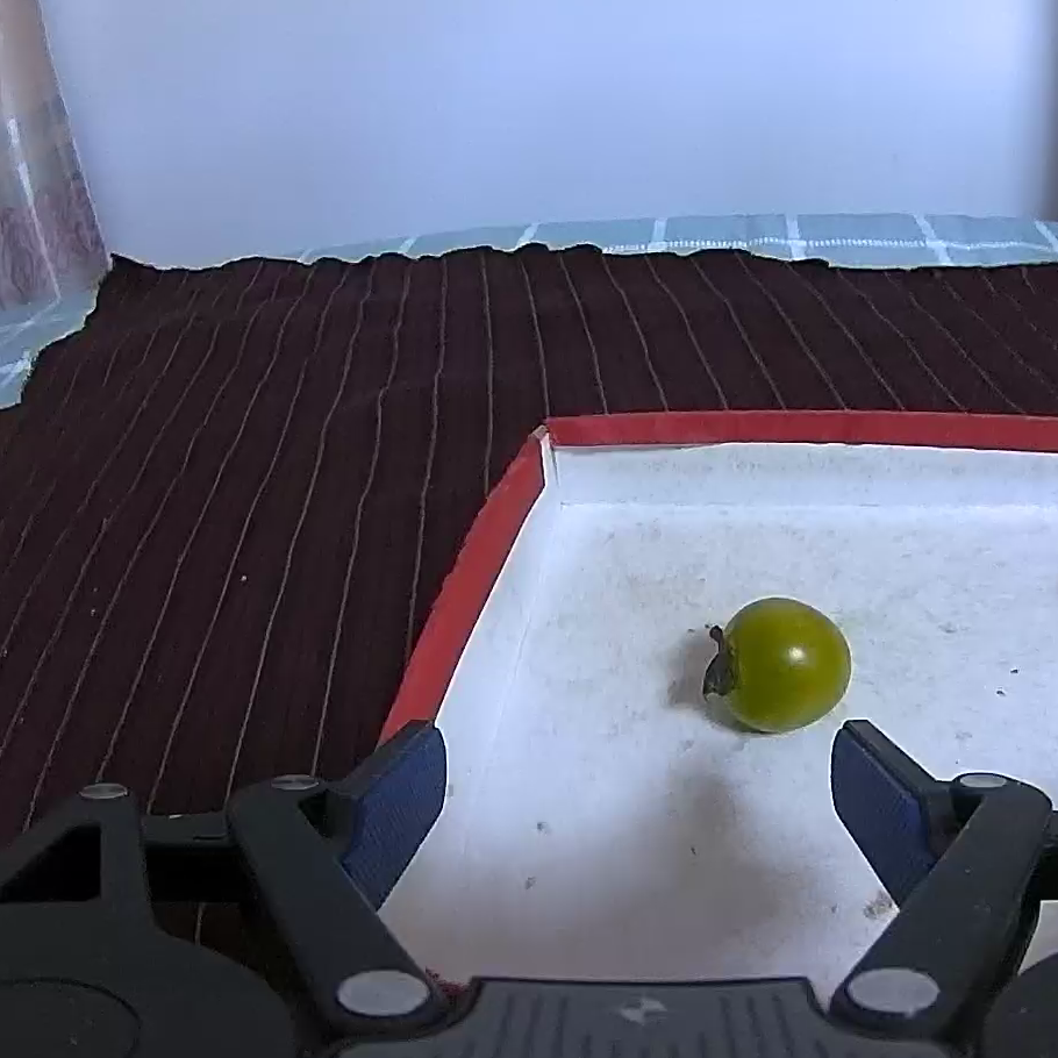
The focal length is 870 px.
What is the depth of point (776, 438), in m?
0.28
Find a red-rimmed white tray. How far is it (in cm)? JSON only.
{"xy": [613, 833], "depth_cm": 20.1}
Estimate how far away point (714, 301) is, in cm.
44.0
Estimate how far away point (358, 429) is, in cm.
36.5
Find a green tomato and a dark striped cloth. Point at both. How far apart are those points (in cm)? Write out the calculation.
Green tomato: at (780, 665), depth ≈ 20.6 cm
Dark striped cloth: at (173, 580), depth ≈ 29.1 cm
Difference in the image plane ≈ 20.8 cm
Depth difference = 29.1 − 20.6 = 8.5 cm
Straight-line distance = √(difference in the image plane² + depth difference²) = √(20.8² + 8.5²) = 22.5 cm
